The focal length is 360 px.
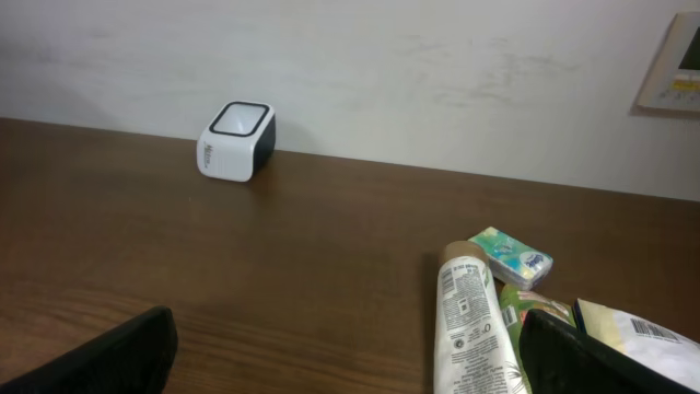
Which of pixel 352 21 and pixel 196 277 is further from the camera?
pixel 352 21

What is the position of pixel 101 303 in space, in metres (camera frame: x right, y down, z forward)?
(-0.222, 0.097, 0.317)

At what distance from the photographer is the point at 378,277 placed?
37.0 centimetres

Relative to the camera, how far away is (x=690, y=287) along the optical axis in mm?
390

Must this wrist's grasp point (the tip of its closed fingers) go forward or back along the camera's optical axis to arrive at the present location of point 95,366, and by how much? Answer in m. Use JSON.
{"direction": "back", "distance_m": 0.029}

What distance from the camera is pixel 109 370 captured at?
70 millimetres

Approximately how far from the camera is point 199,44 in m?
0.592

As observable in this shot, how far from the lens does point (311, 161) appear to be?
0.619 m

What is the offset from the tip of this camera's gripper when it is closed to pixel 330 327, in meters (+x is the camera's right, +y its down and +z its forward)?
(-0.014, 0.080, 0.215)

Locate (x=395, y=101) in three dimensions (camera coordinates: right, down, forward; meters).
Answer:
(0.080, -0.155, 0.583)

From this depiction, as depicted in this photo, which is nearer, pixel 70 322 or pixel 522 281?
pixel 70 322

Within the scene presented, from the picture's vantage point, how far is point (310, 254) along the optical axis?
0.396m

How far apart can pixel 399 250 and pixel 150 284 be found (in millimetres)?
263

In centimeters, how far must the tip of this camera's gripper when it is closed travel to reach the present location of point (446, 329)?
20.6

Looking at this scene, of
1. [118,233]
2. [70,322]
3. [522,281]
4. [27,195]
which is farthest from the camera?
[27,195]

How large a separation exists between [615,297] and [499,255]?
0.420ft

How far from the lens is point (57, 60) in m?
0.649

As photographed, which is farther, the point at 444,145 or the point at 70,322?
the point at 444,145

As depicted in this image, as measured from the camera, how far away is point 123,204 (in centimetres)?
46.3

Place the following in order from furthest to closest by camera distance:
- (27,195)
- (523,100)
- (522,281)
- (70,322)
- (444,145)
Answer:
(444,145)
(523,100)
(27,195)
(522,281)
(70,322)

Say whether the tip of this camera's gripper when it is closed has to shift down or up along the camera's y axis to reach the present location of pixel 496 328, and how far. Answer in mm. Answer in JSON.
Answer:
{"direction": "down", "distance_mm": 60}

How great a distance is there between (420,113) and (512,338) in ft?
1.336

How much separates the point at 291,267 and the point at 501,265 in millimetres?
217

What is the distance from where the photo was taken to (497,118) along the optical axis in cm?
57.0

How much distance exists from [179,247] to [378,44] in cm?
40.4

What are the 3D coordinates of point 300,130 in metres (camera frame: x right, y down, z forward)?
(-0.084, -0.116, 0.638)

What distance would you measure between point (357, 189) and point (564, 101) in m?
0.348
